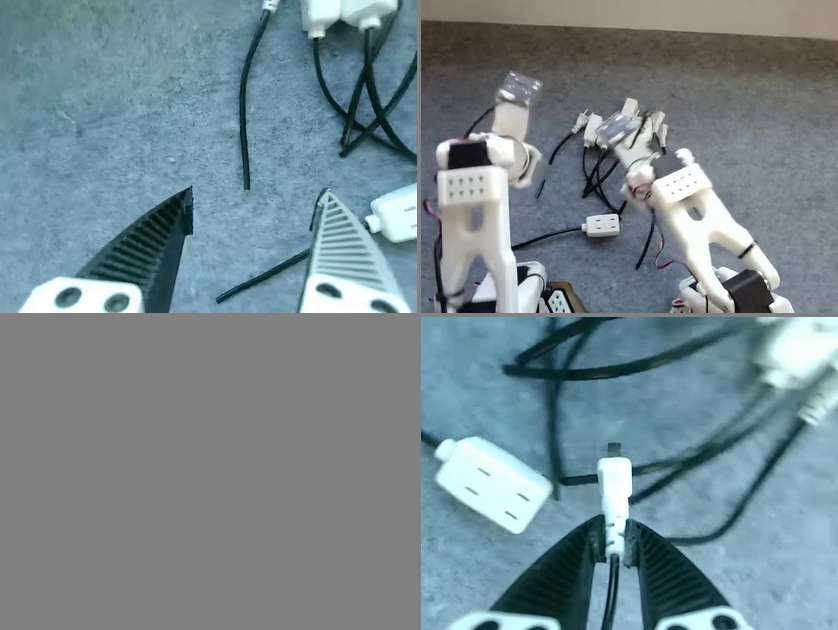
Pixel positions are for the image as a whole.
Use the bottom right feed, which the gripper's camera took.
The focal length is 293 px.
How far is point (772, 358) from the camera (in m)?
0.140
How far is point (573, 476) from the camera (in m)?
0.165
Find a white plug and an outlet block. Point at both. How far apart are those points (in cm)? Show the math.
White plug: at (615, 487), depth ≈ 12.9 cm
Outlet block: at (493, 483), depth ≈ 14.6 cm
Offset in the image plane ≈ 6.1 cm
Depth offset = 14.6 - 12.9 = 1.7 cm
Distance = √(offset in the image plane² + depth offset²) = √(6.1² + 1.7²) = 6.3 cm
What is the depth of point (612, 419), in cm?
16.0
